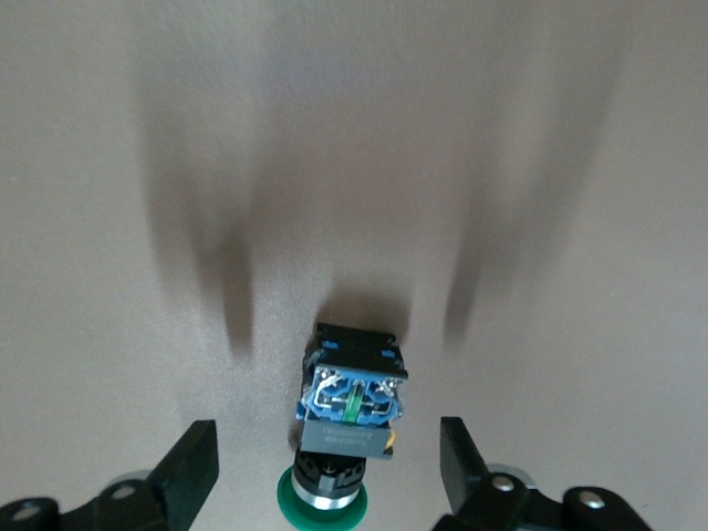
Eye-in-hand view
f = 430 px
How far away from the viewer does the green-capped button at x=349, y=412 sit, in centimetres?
Roughly 15.3 cm

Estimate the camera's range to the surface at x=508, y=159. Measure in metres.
Roughly 0.146 m

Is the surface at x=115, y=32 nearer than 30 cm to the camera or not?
Yep

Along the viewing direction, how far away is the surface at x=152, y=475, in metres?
Roughly 0.116 m

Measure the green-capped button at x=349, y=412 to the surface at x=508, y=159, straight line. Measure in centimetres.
Roughly 10.4 cm

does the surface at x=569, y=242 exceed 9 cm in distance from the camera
Yep

